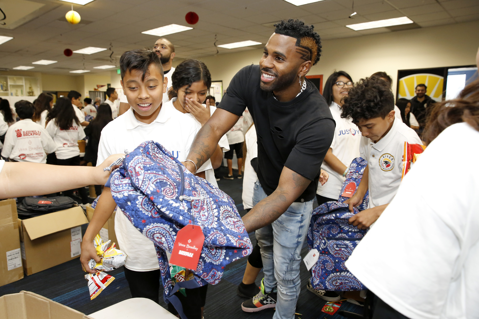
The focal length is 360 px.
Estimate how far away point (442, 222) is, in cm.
71.3
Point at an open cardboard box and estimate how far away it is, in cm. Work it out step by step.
Pixel: (51, 239)
Edge pixels: (22, 261), (84, 213)
Apparent span = sqrt((84 - 22)^2 + (261 - 213)^2) = 78 px
Real span: about 59.0 cm
Distance from the camera = focal length * real span / apparent span = 360 * 59.0 / 78 = 272.3 cm
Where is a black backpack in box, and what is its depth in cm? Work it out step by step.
Pixel: (42, 206)
Edge pixels: (17, 210), (74, 200)
Apparent span = sqrt((74 - 17)^2 + (210 - 200)^2) = 58 px
Real span: about 43.7 cm
Distance from the camera = focal length * real span / apparent span = 360 * 43.7 / 58 = 271.2 cm
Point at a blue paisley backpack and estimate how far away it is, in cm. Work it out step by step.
Pixel: (175, 210)
Edge pixels: (127, 155), (223, 270)
Apparent span = sqrt((223 - 127)^2 + (270 - 155)^2) = 150 px
Real span: about 41.5 cm
Distance from the camera = focal length * real span / apparent span = 360 * 41.5 / 150 = 99.6 cm
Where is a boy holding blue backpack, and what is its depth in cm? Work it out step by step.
Pixel: (377, 146)
Edge pixels: (375, 77), (377, 218)
Apparent span = sqrt((377 - 375)^2 + (218 - 77)^2) = 141 px
Real span: about 67.5 cm
Distance from the camera = focal length * real span / apparent span = 360 * 67.5 / 141 = 172.3 cm
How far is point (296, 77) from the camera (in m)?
1.487
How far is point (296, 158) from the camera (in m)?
1.381
